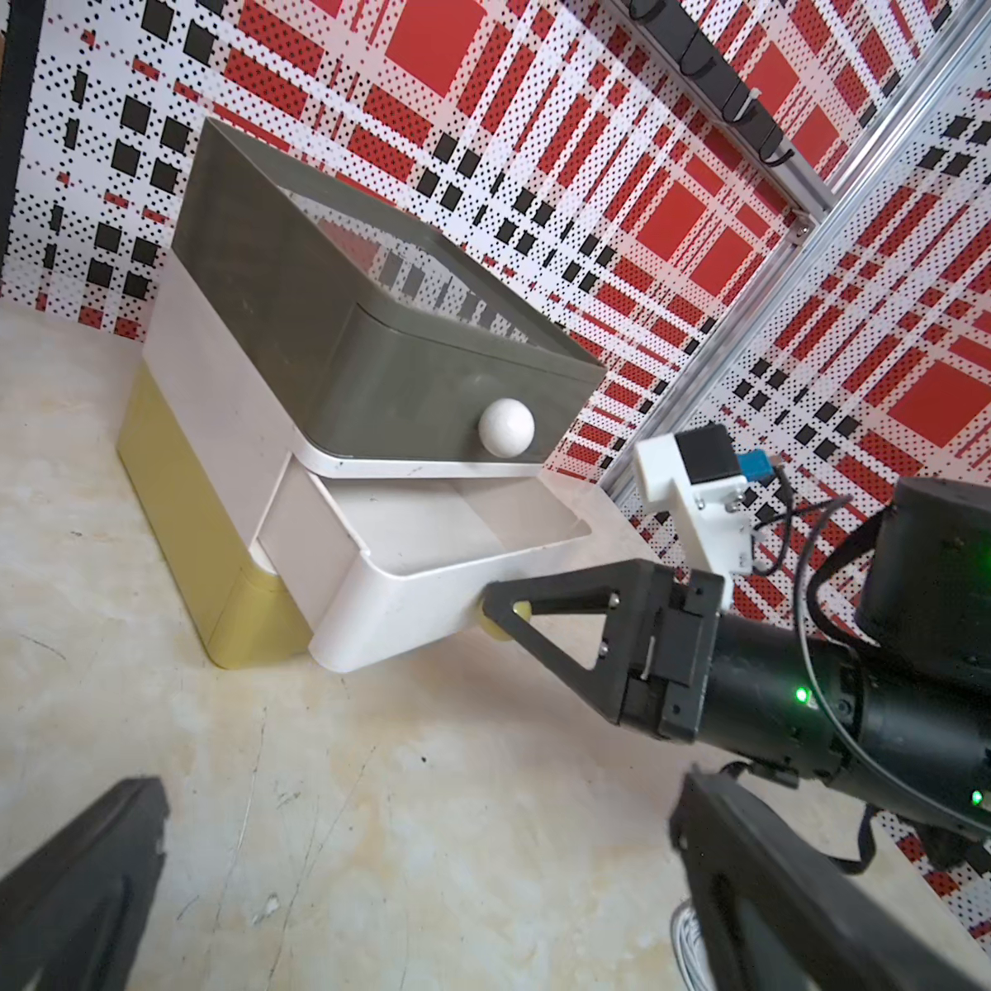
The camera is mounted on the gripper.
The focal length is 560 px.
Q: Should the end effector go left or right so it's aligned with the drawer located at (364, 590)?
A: left
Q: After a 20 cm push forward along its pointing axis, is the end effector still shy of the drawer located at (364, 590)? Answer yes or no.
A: no
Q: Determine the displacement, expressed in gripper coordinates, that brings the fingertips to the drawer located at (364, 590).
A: left 2.2 cm, down 4.9 cm, forward 12.3 cm
